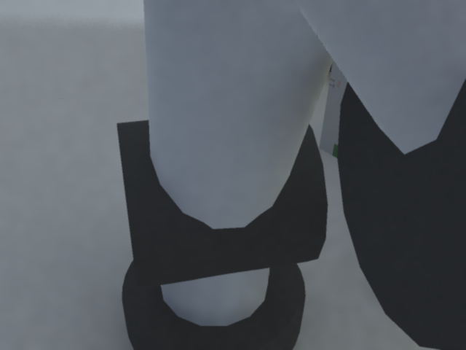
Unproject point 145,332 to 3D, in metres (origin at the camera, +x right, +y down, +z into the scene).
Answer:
(-0.054, 0.098, 0.340)

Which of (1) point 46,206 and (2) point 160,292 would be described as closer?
(2) point 160,292

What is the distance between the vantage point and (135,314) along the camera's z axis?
35.0 cm

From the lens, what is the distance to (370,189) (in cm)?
18.3

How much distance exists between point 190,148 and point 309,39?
0.073 metres

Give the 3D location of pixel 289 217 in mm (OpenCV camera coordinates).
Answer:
(29, 22, 285)

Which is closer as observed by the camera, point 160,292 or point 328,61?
point 328,61

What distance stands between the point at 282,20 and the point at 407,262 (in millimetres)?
81

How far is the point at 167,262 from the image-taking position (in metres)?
0.280

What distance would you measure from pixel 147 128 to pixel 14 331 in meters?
0.190

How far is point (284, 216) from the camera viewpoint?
284 millimetres

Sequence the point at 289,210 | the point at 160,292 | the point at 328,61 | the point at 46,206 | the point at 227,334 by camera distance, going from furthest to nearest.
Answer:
the point at 46,206 > the point at 160,292 > the point at 227,334 > the point at 289,210 > the point at 328,61

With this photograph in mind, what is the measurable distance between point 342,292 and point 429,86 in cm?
30.3

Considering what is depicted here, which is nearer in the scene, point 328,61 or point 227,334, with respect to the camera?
point 328,61

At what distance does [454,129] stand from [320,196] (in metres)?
0.156

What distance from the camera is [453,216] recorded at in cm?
13.8

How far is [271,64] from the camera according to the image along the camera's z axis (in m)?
0.175

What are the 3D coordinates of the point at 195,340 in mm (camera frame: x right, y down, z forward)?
(-23, 102, 336)

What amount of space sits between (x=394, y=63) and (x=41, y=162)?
1.479 feet

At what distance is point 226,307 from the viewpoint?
33.3 cm

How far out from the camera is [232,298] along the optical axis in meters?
0.330

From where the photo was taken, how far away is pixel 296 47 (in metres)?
0.170

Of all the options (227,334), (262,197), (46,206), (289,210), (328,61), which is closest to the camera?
(328,61)
